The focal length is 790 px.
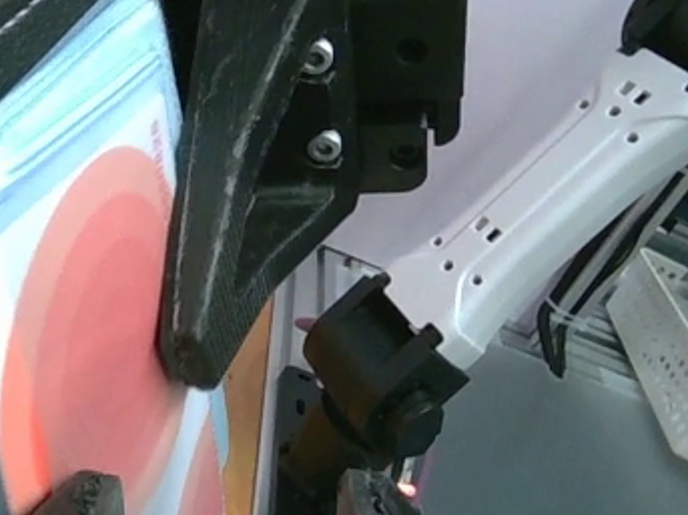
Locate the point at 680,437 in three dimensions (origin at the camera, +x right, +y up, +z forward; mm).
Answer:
(301, -163, 766)

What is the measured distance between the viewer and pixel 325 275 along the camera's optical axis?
769 millimetres

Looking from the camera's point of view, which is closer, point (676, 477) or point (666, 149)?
point (666, 149)

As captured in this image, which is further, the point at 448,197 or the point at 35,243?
the point at 448,197

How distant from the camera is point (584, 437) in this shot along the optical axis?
739mm

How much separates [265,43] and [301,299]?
1.953 ft

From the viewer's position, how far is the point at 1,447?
7.3 centimetres

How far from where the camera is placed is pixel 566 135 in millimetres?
448

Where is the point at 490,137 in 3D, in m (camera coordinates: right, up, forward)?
(0.132, 0.111, 0.749)

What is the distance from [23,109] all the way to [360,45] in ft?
0.327

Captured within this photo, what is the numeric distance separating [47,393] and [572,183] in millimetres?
393

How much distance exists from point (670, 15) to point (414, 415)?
0.252 meters

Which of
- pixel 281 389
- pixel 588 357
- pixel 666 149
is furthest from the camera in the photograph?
pixel 588 357

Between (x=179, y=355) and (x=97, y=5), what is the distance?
0.159ft

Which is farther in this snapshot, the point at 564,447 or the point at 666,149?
the point at 564,447

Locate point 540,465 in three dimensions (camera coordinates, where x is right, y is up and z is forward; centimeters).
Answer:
(15.7, -17.0, 67.4)

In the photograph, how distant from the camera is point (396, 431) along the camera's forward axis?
1.481 feet

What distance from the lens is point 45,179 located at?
0.256 ft

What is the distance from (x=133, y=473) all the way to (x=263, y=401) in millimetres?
487

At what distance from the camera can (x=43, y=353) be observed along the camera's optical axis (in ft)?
0.257

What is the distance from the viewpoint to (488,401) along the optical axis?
71.1 centimetres

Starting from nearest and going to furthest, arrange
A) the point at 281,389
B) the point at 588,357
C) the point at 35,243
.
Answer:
the point at 35,243 → the point at 281,389 → the point at 588,357

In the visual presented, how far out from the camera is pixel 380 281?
470 mm
